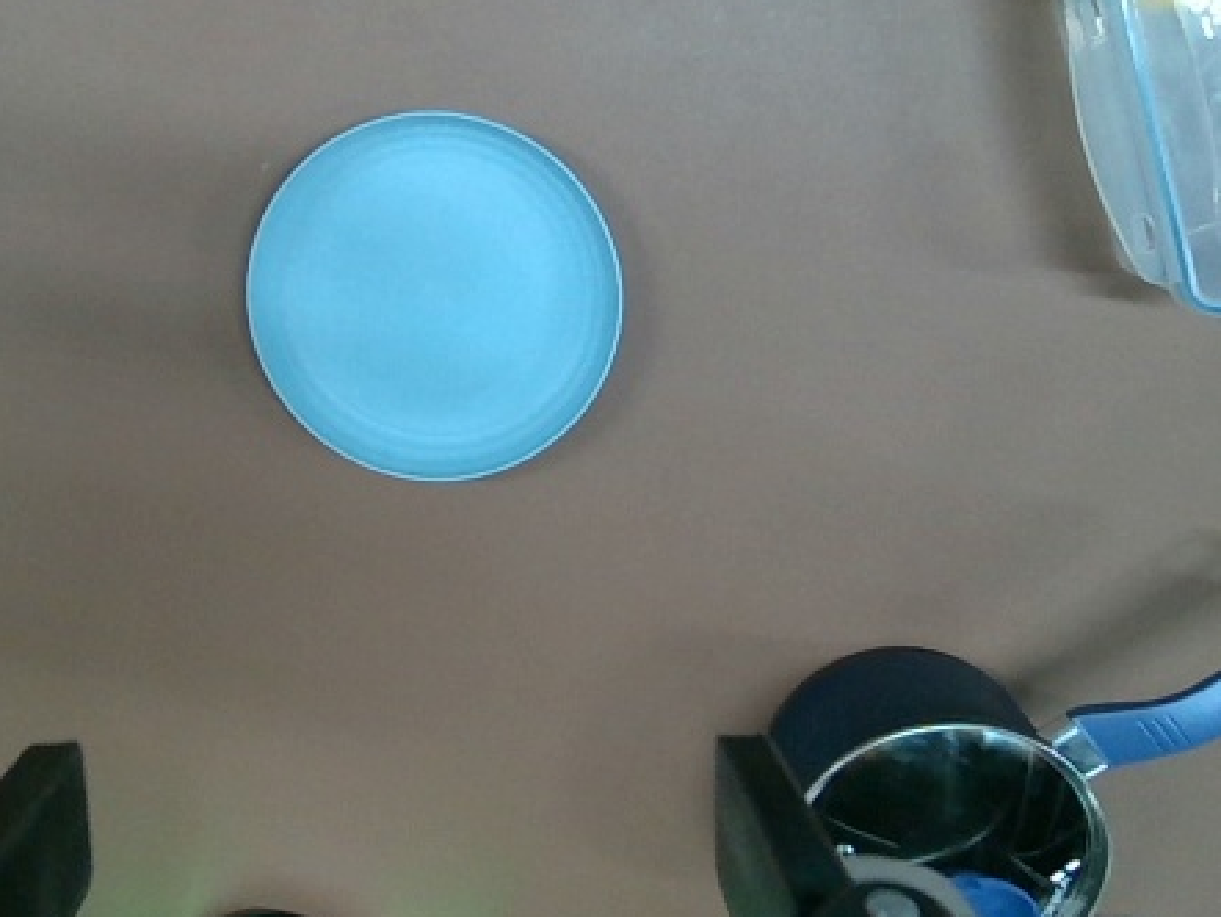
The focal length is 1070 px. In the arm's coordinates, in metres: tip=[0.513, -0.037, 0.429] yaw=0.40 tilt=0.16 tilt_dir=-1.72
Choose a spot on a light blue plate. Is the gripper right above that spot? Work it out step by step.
Light blue plate: pixel (435, 283)
Spot straight below the gripper: (515, 274)
Error right in the picture: about -0.043 m
Error up in the picture: about -0.005 m
Picture right, in the arm's axes = (cos(yaw), sin(yaw)) = (cos(0.40), sin(0.40)) = (0.921, 0.389)
Picture up, in the arm's axes = (-sin(yaw), cos(yaw)) = (-0.389, 0.921)
Move = error right * picture right + error up * picture up = -0.043 * (0.921, 0.389) + (-0.005) * (-0.389, 0.921) = (-0.038, -0.021) m
New position = tip + move = (0.513, -0.037) + (-0.038, -0.021) = (0.475, -0.058) m
Length of the move = sqrt((-0.038)^2 + (-0.021)^2) = 0.043 m
Lined up (within 0.02 m)? 0.043 >= 0.02, so no
